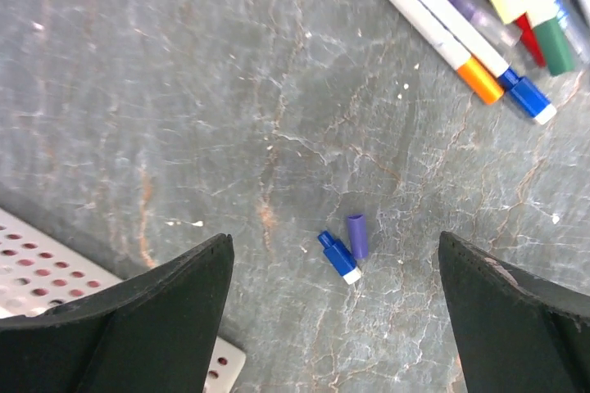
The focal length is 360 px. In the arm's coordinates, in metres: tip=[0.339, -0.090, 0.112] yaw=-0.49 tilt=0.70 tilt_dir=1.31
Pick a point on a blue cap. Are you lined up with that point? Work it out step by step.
Blue cap: at (525, 93)
Where the gripper would land if lowered straight down: (363, 194)
Offset right in the picture: about 0.098 m
Offset up in the picture: about 0.066 m
Picture right, in the arm's axes = (cos(yaw), sin(yaw)) = (cos(-0.49), sin(-0.49)) = (0.882, -0.471)
Picture up, in the arm's axes = (-sin(yaw), cos(yaw)) = (0.471, 0.882)
Move = offset right * picture right + offset up * picture up = 0.098 * (0.882, -0.471) + 0.066 * (0.471, 0.882) = (0.118, 0.012) m
Target = tip + move = (0.339, -0.090) + (0.118, 0.012) = (0.457, -0.078) m
Length of the move = sqrt(0.118^2 + 0.012^2) = 0.119 m
Lined up (within 0.02 m)? 0.119 >= 0.02, so no
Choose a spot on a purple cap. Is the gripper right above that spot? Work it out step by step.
Purple cap: at (356, 220)
Where the gripper would land if lowered straight down: (363, 194)
Offset right in the picture: about -0.004 m
Offset up in the picture: about -0.017 m
Picture right, in the arm's axes = (cos(yaw), sin(yaw)) = (cos(-0.49), sin(-0.49)) = (0.882, -0.471)
Picture up, in the arm's axes = (-sin(yaw), cos(yaw)) = (0.471, 0.882)
Move = offset right * picture right + offset up * picture up = -0.004 * (0.882, -0.471) + (-0.017) * (0.471, 0.882) = (-0.012, -0.013) m
Target = tip + move = (0.339, -0.090) + (-0.012, -0.013) = (0.327, -0.103) m
Length of the move = sqrt((-0.012)^2 + (-0.013)^2) = 0.018 m
Lined up (within 0.02 m)? 0.018 < 0.02, so yes
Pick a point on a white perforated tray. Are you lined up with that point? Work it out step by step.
White perforated tray: at (40, 276)
Where the gripper would land if lowered straight down: (363, 194)
Offset right in the picture: about -0.231 m
Offset up in the picture: about -0.058 m
Picture right, in the arm's axes = (cos(yaw), sin(yaw)) = (cos(-0.49), sin(-0.49)) = (0.882, -0.471)
Picture up, in the arm's axes = (-sin(yaw), cos(yaw)) = (0.471, 0.882)
Move = offset right * picture right + offset up * picture up = -0.231 * (0.882, -0.471) + (-0.058) * (0.471, 0.882) = (-0.231, 0.058) m
Target = tip + move = (0.339, -0.090) + (-0.231, 0.058) = (0.108, -0.032) m
Length of the move = sqrt((-0.231)^2 + 0.058^2) = 0.238 m
Lined up (within 0.02 m)? 0.238 >= 0.02, so no
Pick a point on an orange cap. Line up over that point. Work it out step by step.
Orange cap: at (472, 71)
Where the gripper would land if lowered straight down: (363, 194)
Offset right in the picture: about 0.066 m
Offset up in the picture: about 0.080 m
Picture right, in the arm's axes = (cos(yaw), sin(yaw)) = (cos(-0.49), sin(-0.49)) = (0.882, -0.471)
Picture up, in the arm's axes = (-sin(yaw), cos(yaw)) = (0.471, 0.882)
Move = offset right * picture right + offset up * picture up = 0.066 * (0.882, -0.471) + 0.080 * (0.471, 0.882) = (0.096, 0.039) m
Target = tip + move = (0.339, -0.090) + (0.096, 0.039) = (0.435, -0.051) m
Length of the move = sqrt(0.096^2 + 0.039^2) = 0.104 m
Lined up before the move (within 0.02 m)? 0.104 >= 0.02, so no
